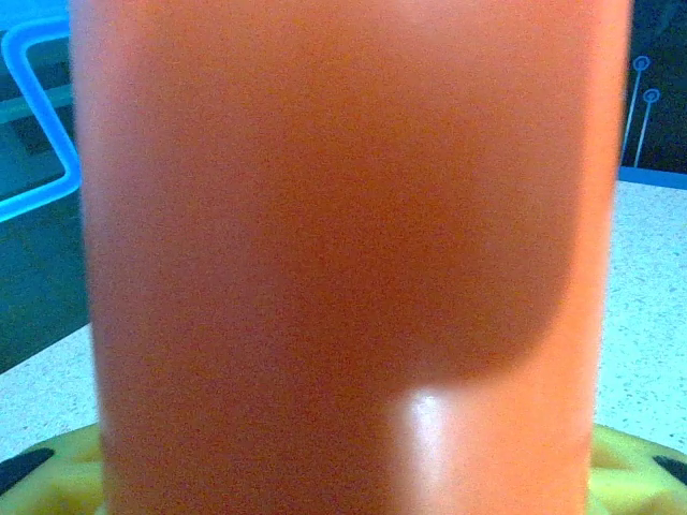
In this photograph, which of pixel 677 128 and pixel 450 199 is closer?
pixel 450 199

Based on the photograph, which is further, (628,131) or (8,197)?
(628,131)

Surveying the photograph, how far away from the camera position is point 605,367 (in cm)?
31.1

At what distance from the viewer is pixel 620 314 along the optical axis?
350mm

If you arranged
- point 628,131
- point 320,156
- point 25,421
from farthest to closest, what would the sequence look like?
1. point 628,131
2. point 25,421
3. point 320,156

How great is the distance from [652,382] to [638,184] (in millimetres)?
329

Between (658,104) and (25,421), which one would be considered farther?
(658,104)

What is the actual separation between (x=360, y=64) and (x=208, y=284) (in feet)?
0.084

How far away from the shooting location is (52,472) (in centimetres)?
5.8

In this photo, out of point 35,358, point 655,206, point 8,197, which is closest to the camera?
point 8,197

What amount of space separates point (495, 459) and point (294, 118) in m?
0.040

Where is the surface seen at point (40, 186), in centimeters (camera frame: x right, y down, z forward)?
(-30.4, -7.1, 41.5)

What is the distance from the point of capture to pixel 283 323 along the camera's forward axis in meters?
0.041

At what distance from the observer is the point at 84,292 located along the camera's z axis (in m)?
0.468

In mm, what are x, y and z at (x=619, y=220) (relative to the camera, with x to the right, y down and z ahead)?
(309, -41, 463)

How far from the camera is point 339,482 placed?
0.042 m

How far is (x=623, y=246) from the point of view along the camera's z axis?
0.425 metres

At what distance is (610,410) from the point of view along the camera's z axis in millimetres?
282

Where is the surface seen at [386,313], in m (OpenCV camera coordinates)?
(0.004, 0.006, 0.041)

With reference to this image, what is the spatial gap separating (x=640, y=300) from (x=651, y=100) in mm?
317

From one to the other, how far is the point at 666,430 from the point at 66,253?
0.549 m

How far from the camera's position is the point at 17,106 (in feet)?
1.270
